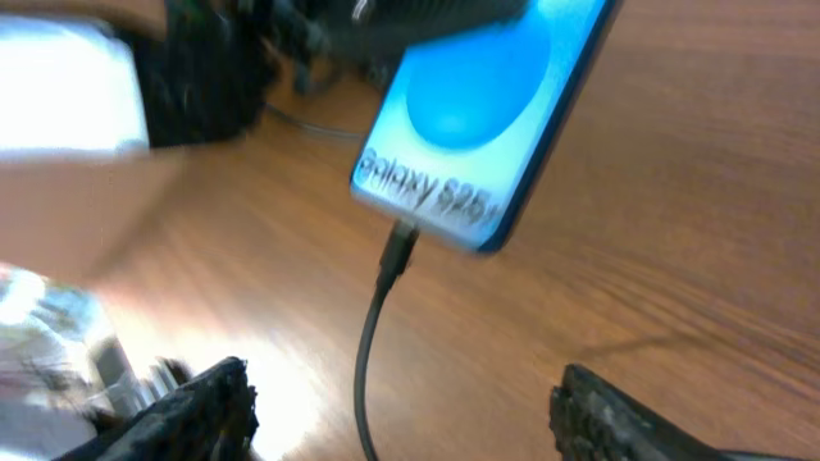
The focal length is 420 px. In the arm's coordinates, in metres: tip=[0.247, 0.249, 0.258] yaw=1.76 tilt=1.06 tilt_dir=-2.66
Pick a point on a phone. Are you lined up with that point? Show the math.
Phone: pixel (459, 140)
Where the gripper would land, going straight down: (578, 455)
Offset right in the picture ≈ 0.013 m (measured parallel to the ground, though from here the point appears left of the landing spot)
Offset up in the picture ≈ 0.082 m
Picture right, in the arm's axes = (cos(yaw), sin(yaw)) = (cos(1.76), sin(1.76)) = (-0.188, 0.982)
Picture up, in the arm's axes = (-sin(yaw), cos(yaw)) = (-0.982, -0.188)
Move = offset right · picture right + offset up · picture up = 0.013 · (-0.188, 0.982) + 0.082 · (-0.982, -0.188) = (-0.083, -0.003) m
New position = tip + move = (0.247, 0.249) + (-0.083, -0.003) = (0.164, 0.246) m
Distance to move = √((-0.083)² + (-0.003)²) = 0.083 m
Lined up (within 0.02 m)? 0.083 ≥ 0.02, so no
